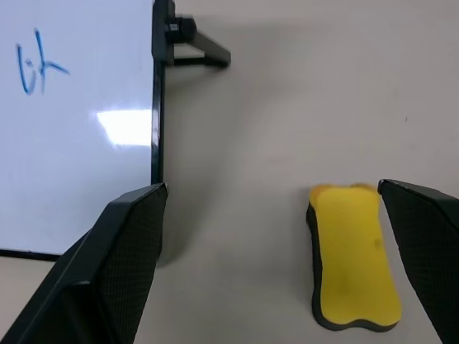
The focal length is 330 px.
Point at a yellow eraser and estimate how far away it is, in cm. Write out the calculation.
Pixel: (353, 223)
Edge pixels: (349, 186), (357, 326)
Apparent span = √((357 - 349)² + (326 - 186)²) = 140 px
True span ≈ 7.2 cm
Distance from the camera = focal length · true span / apparent span = 330 · 7.2 / 140 = 17.0 cm
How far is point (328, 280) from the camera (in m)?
0.168
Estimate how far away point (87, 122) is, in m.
0.188
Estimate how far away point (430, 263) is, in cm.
7.8
